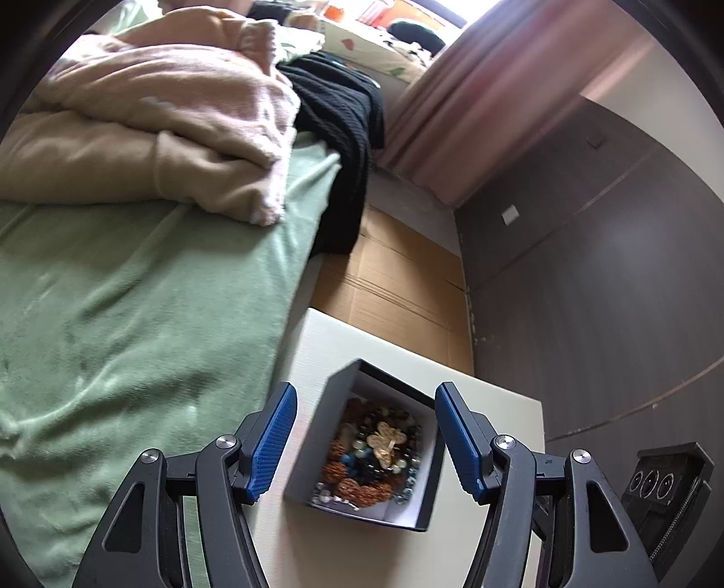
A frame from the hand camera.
Q: Where along the depth axis is the surface at column 459, row 513, counting from the camera?
A: 247 millimetres or so.
Q: Less than 2000 millimetres between the lens and the surface at column 476, row 120?
A: Yes
Q: How far away from the viewer does the surface at column 129, row 353 sit?
A: Its depth is about 162 millimetres.
Q: If you measured from the camera, would the black knitted garment at column 343, row 149 or the surface at column 221, row 324 be closer?
A: It's the surface at column 221, row 324.
Q: The surface at column 601, row 324 or the surface at column 465, row 88: which one is farther away from the camera?
A: The surface at column 465, row 88 is more distant.
